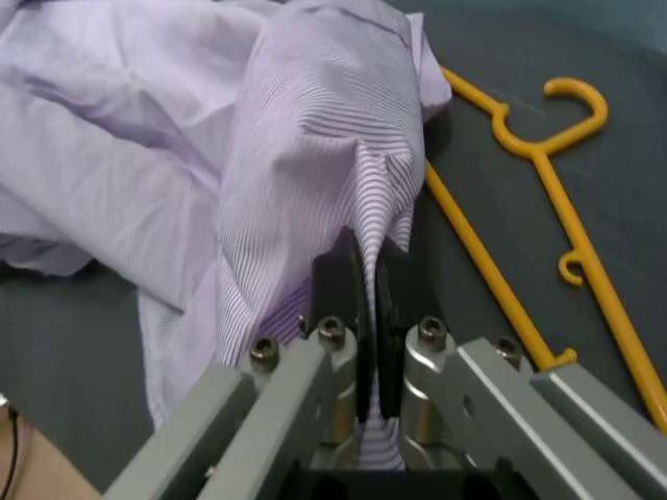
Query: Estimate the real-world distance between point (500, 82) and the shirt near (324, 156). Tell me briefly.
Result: 12.2in
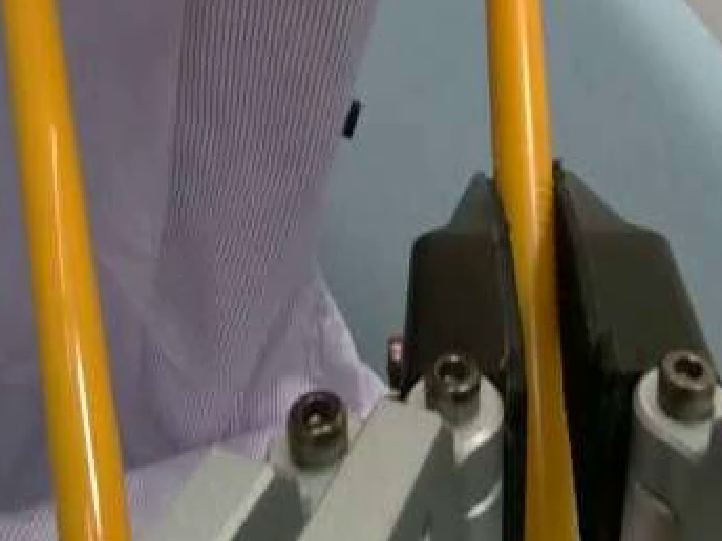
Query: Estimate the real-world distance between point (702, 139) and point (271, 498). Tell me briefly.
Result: 17.7in
